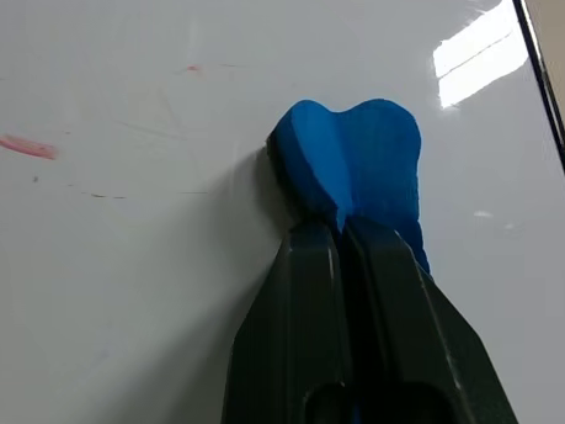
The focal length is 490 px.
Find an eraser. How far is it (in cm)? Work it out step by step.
Location: (348, 162)
Edge pixels: (291, 192), (418, 183)
Apparent size = sqrt((418 - 291)^2 + (192 - 183)^2) = 127 px
True size: about 2.8 cm
Depth = focal length * true size / apparent size = 490 * 2.8 / 127 = 10.8 cm
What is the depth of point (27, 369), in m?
0.084
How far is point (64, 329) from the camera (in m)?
0.088
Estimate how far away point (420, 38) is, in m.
0.138
